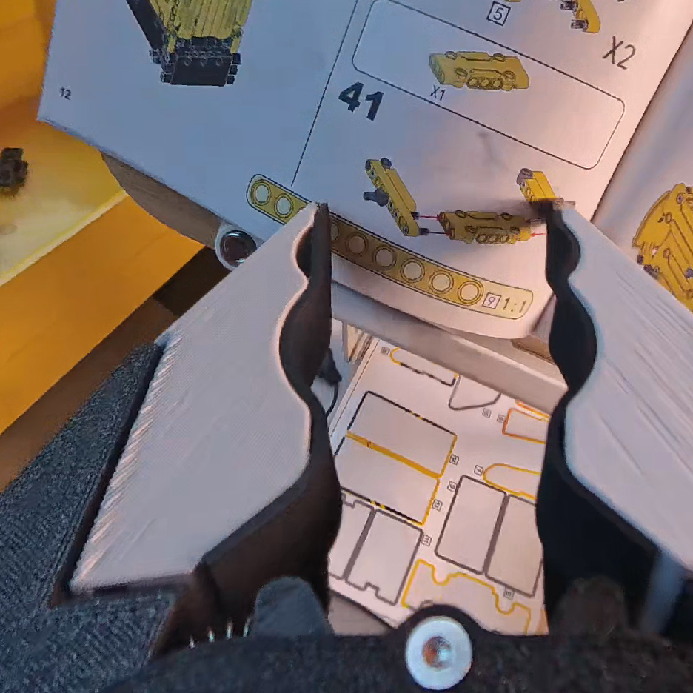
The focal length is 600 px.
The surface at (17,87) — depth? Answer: 44.6 centimeters from the camera.
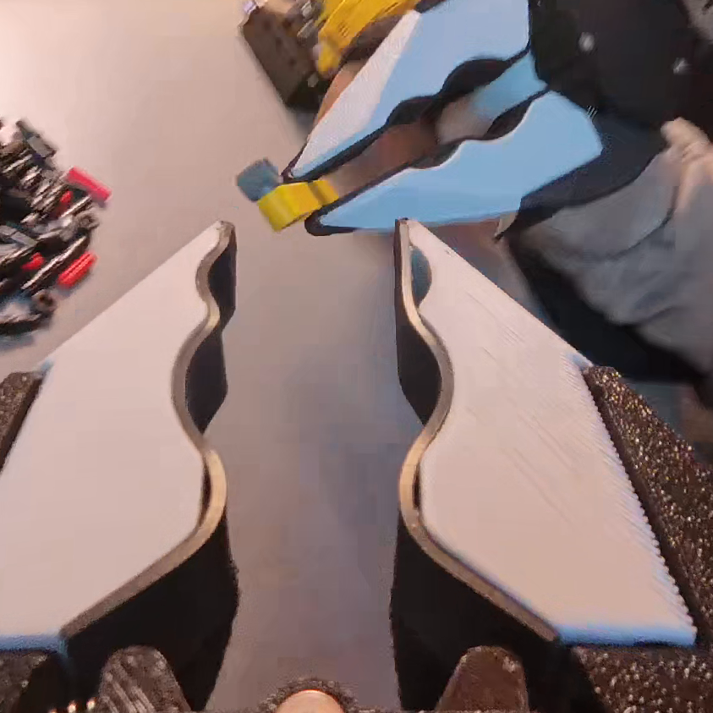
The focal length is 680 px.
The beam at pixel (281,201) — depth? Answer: 17.2 centimeters from the camera.
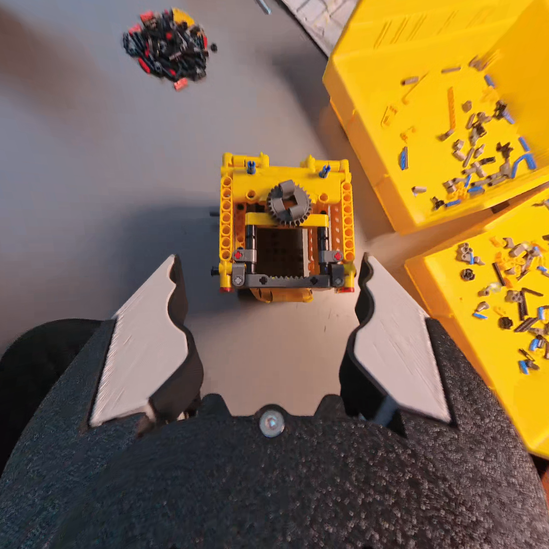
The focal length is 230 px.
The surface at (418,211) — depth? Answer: 22.7 centimeters from the camera.
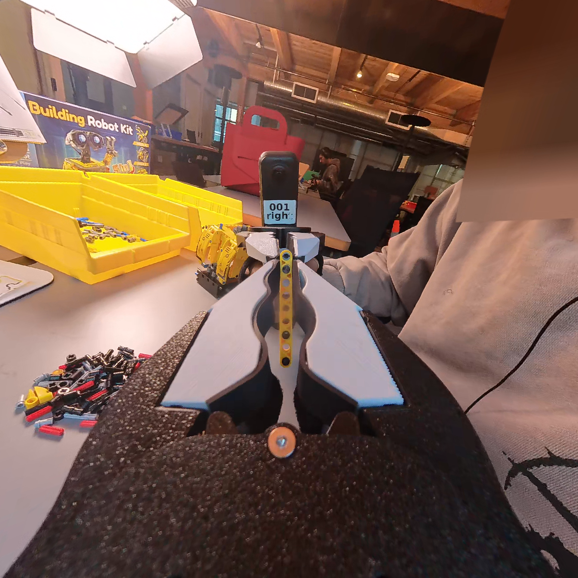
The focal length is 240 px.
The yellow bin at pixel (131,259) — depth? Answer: 38.5 centimeters from the camera.
